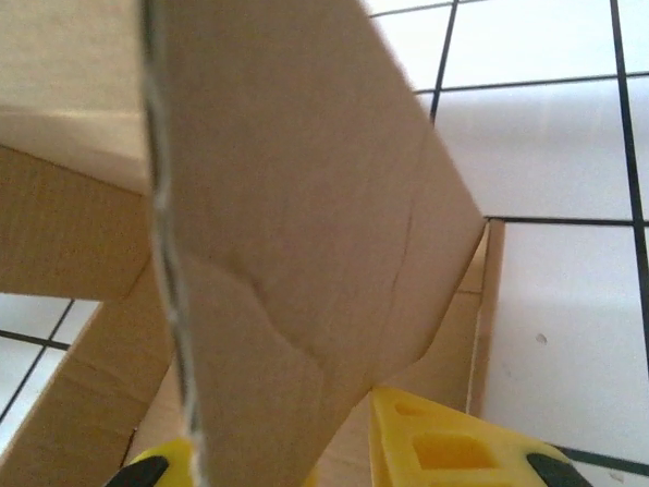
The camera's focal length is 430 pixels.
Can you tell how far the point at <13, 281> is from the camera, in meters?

Looks like 0.154 m.

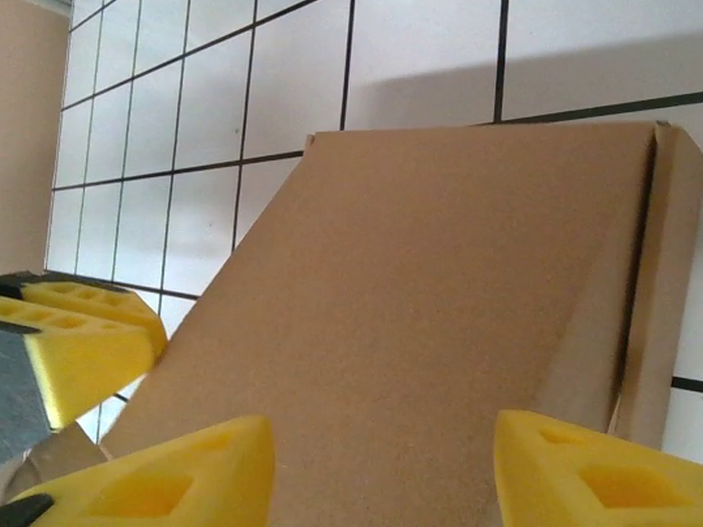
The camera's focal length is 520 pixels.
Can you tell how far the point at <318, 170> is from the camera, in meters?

Looks like 0.220 m.

